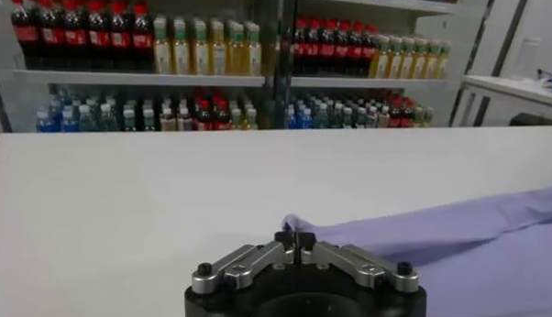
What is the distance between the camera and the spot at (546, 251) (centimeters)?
30.8 centimetres
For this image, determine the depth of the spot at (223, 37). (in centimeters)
122.1 centimetres
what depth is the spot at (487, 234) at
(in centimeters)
31.3 centimetres
